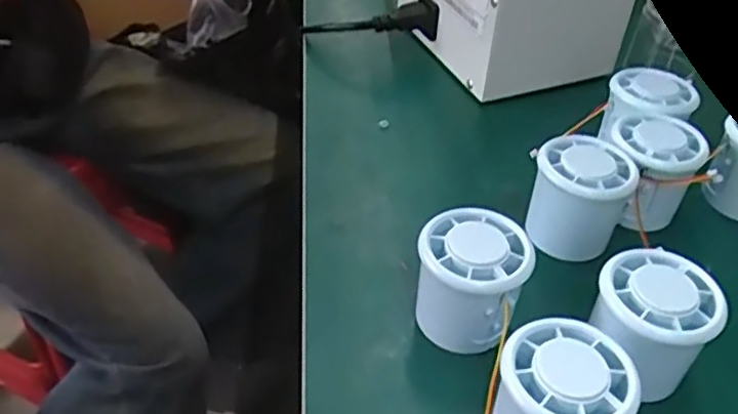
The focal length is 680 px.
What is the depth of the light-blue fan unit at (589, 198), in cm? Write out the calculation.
Opposite edges: (581, 134), (581, 261)
Real size ≈ 7.7 cm
Size in pixels = 261 - 134 = 127 px
Distance = focal length * real size / size in pixels = 680 * 7.7 / 127 = 41.2 cm
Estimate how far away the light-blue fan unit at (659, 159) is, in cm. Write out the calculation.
Opposite edges: (658, 114), (658, 231)
Real size ≈ 7.4 cm
Size in pixels = 231 - 114 = 117 px
Distance = focal length * real size / size in pixels = 680 * 7.4 / 117 = 43.0 cm
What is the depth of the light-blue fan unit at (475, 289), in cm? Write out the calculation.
Opposite edges: (475, 207), (475, 353)
Real size ≈ 7.8 cm
Size in pixels = 353 - 207 = 146 px
Distance = focal length * real size / size in pixels = 680 * 7.8 / 146 = 36.3 cm
